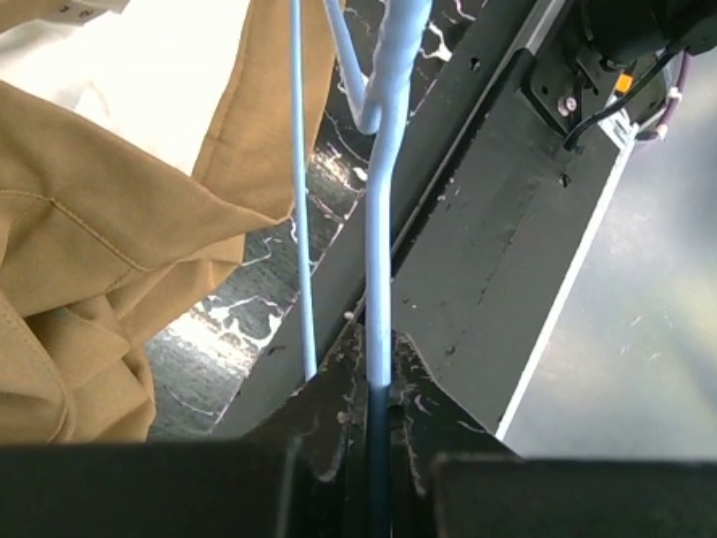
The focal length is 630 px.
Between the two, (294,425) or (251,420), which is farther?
(251,420)

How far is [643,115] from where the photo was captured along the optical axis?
1.657 feet

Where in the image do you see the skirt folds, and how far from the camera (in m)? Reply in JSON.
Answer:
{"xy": [2, 223], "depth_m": 0.209}

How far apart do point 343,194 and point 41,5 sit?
8.07 inches

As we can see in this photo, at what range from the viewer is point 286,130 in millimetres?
282

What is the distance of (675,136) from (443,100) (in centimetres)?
25.6

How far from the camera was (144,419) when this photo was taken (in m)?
0.27

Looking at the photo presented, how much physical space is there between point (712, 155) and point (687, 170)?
48 mm

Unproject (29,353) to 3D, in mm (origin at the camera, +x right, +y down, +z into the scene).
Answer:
(-87, 22, 170)

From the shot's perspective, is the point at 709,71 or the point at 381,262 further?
the point at 709,71

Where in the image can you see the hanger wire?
(386, 191)

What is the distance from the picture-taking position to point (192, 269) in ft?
0.94

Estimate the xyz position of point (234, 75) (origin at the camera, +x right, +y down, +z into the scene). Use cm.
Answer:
(-5.3, -8.3, 27.1)

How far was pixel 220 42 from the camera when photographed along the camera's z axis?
26.2 centimetres

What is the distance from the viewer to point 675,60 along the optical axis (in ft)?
1.75

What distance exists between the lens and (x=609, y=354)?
0.47 m

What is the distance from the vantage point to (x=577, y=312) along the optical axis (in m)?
0.45

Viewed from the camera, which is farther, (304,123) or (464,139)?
(464,139)

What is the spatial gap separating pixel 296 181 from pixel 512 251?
195 millimetres
